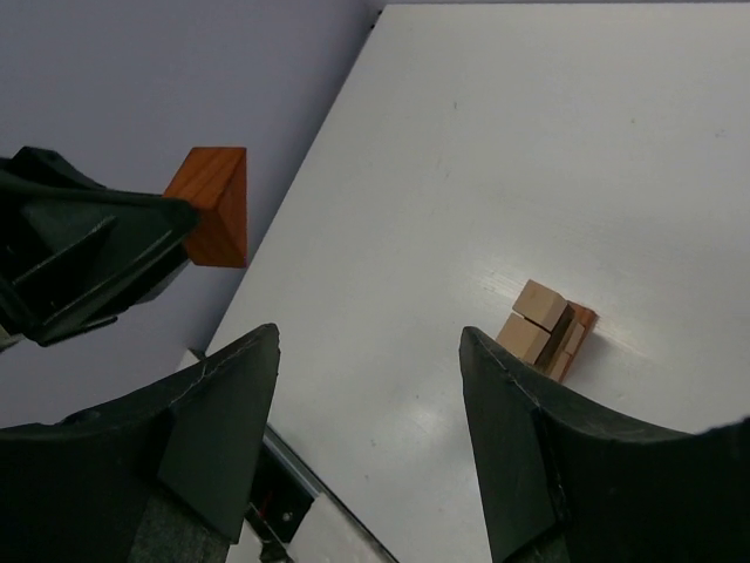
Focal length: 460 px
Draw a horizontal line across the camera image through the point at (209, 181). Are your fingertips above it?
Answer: no
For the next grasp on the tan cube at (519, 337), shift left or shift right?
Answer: right
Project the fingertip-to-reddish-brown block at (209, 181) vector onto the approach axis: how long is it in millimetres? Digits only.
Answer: 84
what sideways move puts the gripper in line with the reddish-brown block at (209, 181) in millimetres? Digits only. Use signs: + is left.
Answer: 75
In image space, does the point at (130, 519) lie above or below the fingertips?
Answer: below
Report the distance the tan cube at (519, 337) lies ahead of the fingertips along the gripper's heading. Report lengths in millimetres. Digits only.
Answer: 128
